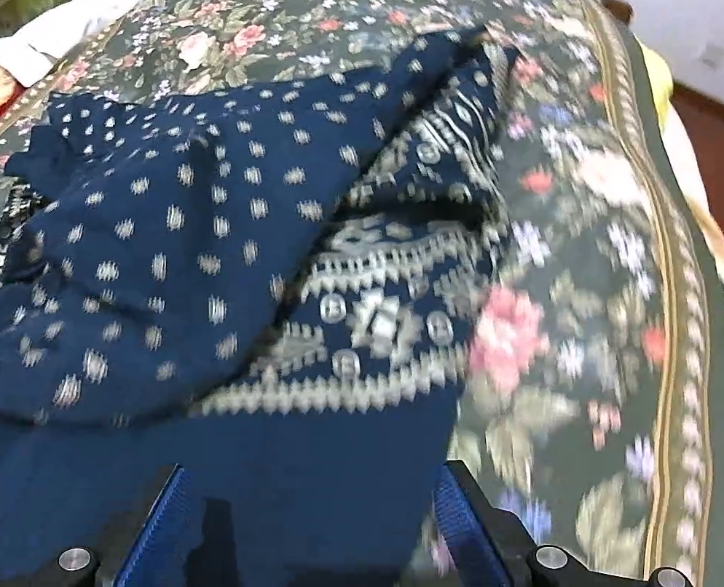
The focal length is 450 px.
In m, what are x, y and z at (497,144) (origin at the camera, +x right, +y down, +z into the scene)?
(0.098, -0.108, 0.300)

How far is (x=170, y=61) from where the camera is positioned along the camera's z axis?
42.8 centimetres

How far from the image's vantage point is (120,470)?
14.8 cm

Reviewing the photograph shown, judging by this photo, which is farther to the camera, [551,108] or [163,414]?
[551,108]

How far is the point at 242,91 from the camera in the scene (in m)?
0.312

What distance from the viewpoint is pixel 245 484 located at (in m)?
0.149

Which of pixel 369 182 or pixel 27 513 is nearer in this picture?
pixel 27 513

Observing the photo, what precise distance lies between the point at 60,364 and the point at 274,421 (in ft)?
0.301

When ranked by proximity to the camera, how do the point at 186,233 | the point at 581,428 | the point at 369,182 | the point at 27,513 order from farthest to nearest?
the point at 369,182
the point at 186,233
the point at 581,428
the point at 27,513

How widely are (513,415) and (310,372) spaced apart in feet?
0.304

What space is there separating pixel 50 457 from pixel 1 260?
288 mm

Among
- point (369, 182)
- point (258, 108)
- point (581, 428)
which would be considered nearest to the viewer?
point (581, 428)

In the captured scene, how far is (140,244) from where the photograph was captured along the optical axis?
0.208m

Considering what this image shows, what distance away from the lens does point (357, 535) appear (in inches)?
5.58

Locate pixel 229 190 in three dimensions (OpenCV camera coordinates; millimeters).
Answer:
(-70, -57, 232)

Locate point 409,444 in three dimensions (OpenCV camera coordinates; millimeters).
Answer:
(19, 57, 165)

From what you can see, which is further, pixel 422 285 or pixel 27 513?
pixel 422 285

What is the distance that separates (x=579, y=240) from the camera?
240 mm

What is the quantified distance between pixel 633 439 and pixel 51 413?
0.856 ft

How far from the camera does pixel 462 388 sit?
20.1 cm

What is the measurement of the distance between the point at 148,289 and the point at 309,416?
102 millimetres

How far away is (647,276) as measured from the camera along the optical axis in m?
0.221

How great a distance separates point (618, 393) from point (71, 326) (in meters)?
0.258
